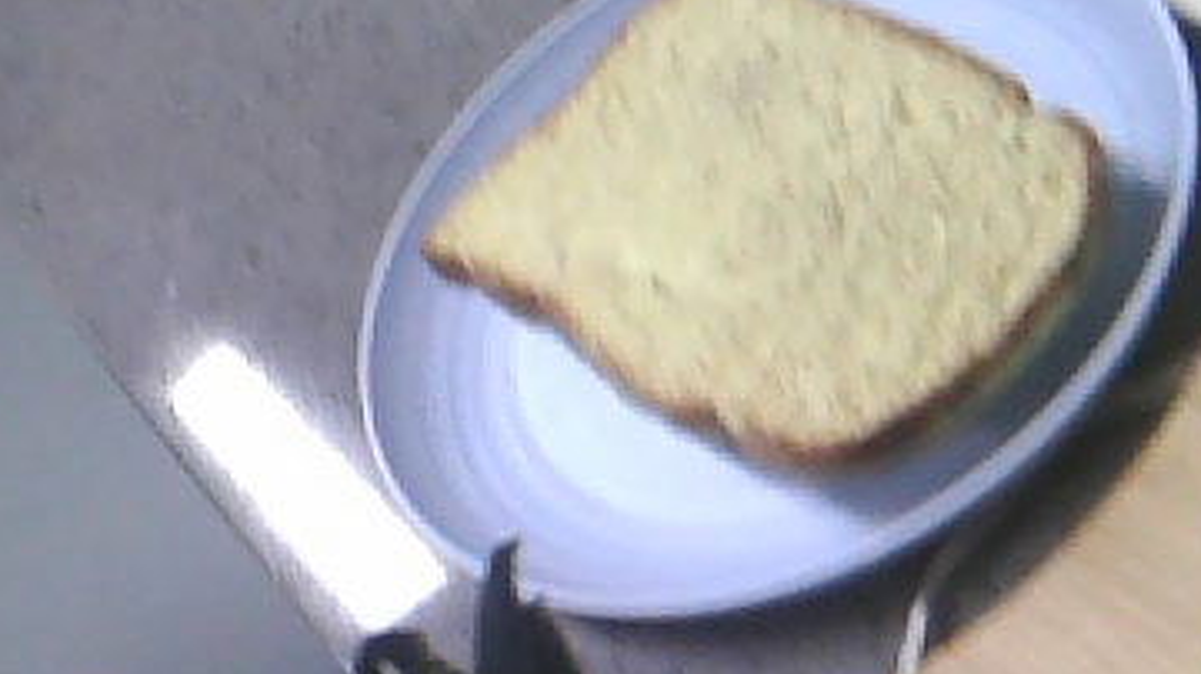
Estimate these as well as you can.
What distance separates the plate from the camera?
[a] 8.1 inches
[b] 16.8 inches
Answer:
[b] 16.8 inches
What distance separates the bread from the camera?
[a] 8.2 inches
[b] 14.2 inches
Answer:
[b] 14.2 inches
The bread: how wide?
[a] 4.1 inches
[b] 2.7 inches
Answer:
[a] 4.1 inches
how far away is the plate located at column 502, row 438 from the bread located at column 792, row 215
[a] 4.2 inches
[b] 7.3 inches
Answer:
[a] 4.2 inches
